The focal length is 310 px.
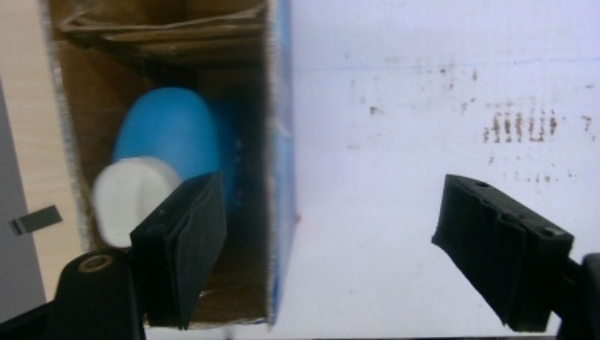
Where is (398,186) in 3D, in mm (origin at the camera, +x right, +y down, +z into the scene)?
(101, 16, 317)

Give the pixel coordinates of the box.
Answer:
(279, 142)

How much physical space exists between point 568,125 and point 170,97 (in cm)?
36.4

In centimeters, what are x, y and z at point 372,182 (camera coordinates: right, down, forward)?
(7.5, 1.2, 31.7)

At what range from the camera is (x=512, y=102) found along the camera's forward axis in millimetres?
300

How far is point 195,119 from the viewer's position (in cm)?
15.3

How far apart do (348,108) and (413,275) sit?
0.641 feet

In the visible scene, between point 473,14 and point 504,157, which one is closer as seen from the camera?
point 473,14

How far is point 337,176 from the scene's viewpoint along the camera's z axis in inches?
12.43

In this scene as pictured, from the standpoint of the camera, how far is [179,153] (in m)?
0.144

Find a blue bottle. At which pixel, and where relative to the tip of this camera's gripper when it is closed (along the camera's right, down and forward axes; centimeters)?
[170,131], offset (-7.1, -2.6, 3.2)

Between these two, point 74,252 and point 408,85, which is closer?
point 408,85

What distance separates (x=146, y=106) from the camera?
0.496 feet

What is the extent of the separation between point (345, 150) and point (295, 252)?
122mm

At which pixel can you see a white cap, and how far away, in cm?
(129,193), 11.7 cm

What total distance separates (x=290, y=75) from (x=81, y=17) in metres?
0.175

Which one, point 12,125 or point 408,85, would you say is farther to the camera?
point 12,125

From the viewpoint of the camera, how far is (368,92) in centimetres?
30.0

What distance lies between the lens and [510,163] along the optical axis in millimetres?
312

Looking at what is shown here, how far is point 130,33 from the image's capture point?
162 mm
